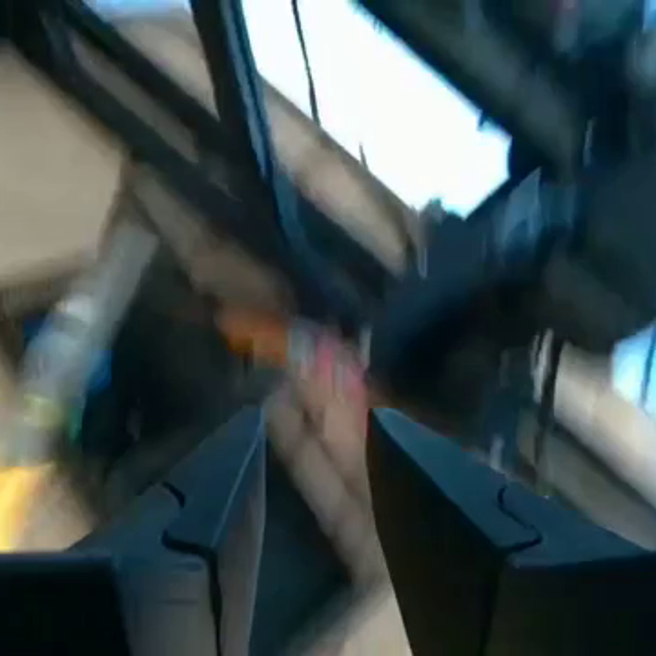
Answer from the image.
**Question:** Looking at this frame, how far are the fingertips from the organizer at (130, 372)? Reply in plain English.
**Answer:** Roughly 18.9 centimeters.

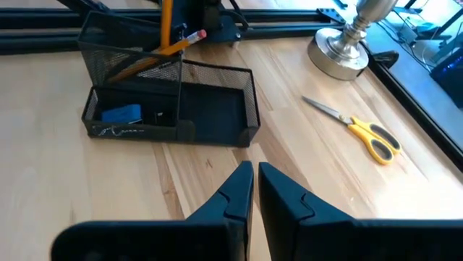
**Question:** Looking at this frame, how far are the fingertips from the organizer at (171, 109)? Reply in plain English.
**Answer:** Roughly 22.7 centimeters.

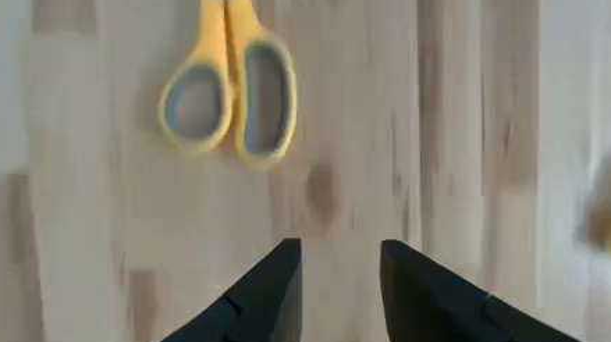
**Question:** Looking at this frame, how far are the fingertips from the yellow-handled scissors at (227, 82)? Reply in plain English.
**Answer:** Roughly 16.5 centimeters.

